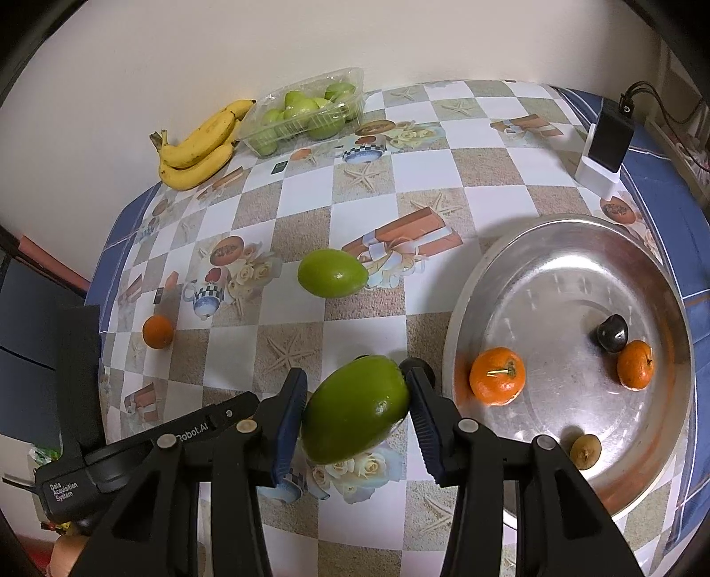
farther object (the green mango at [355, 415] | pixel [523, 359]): Pixel [523, 359]
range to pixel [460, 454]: 6.8 cm
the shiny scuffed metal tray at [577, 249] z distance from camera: 16.2 cm
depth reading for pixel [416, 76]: 30.4 cm
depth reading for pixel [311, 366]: 21.0 cm
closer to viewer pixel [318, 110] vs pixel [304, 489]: Pixel [304, 489]
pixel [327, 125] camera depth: 29.3 cm
